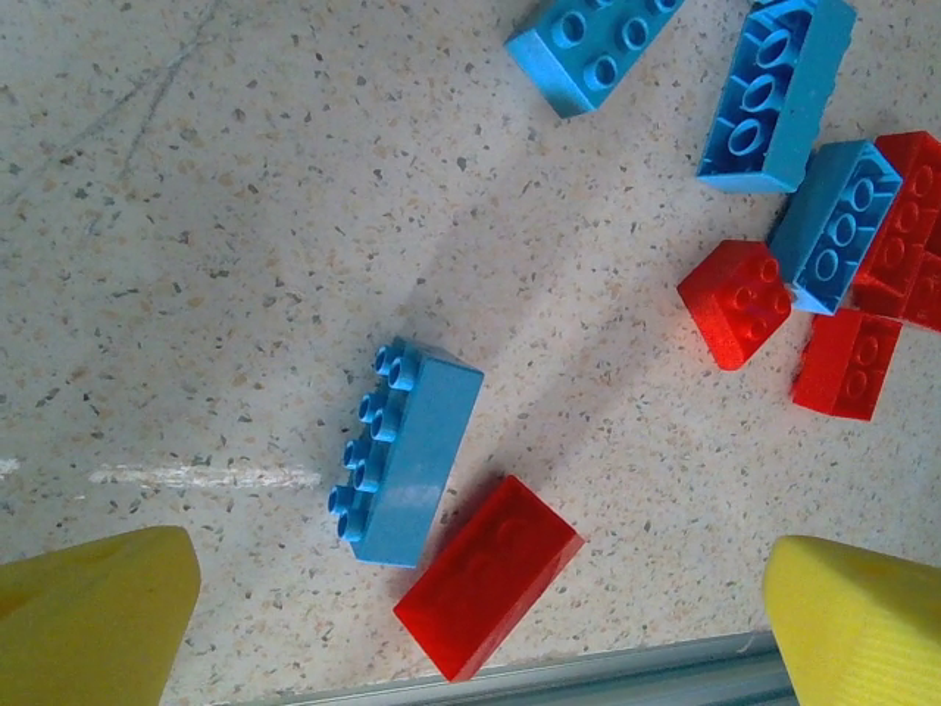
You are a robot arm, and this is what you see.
Q1. Seen from the wrist camera, is moving the red plastic brick seen at (488, 577) toward the long blue brick seen at (821, 239) a move to the right or to the left?
A1. right

Q2. Against the long blue brick seen at (821, 239), is the red plastic brick seen at (488, 577) down or up in the picture?
A2. down

